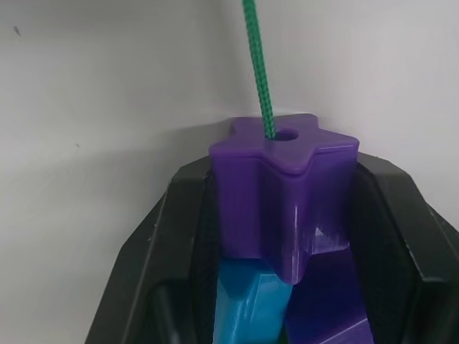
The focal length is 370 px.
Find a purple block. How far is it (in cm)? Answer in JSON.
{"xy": [283, 186], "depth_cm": 7.5}
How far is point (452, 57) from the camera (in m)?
0.093
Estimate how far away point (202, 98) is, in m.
0.093
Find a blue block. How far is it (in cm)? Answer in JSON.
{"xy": [252, 302], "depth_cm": 9.4}
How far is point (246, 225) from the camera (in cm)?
8.6
